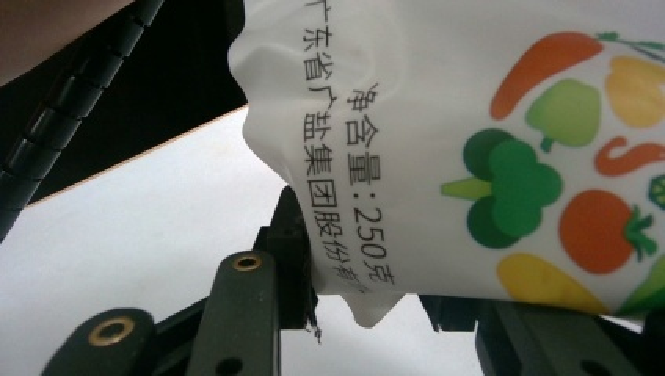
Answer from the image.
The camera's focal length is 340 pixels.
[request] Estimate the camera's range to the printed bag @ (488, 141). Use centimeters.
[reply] 5.7
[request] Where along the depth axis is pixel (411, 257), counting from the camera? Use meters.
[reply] 0.067
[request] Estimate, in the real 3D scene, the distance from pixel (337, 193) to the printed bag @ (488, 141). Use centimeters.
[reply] 2.9
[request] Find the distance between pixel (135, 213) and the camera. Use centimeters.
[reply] 31.2
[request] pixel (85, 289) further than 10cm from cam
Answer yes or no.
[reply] Yes
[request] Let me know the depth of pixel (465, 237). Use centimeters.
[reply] 6.2
